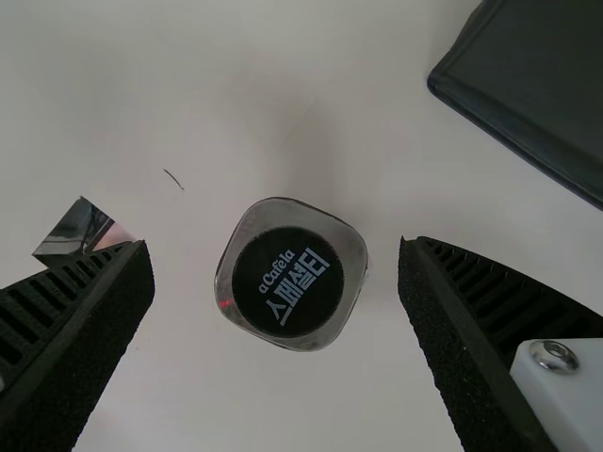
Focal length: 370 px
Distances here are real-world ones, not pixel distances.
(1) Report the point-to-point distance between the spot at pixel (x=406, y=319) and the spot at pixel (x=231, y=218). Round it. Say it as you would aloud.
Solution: sixteen centimetres
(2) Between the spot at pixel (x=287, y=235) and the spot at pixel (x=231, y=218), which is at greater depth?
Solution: the spot at pixel (x=231, y=218)
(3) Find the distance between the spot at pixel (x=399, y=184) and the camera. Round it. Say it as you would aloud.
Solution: thirty centimetres
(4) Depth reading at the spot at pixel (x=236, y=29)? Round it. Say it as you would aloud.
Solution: thirty-one centimetres
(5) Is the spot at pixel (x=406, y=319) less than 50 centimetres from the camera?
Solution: yes
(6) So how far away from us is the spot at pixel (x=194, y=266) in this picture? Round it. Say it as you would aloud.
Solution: twenty-nine centimetres
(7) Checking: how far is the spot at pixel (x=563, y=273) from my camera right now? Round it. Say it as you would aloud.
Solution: twenty-nine centimetres
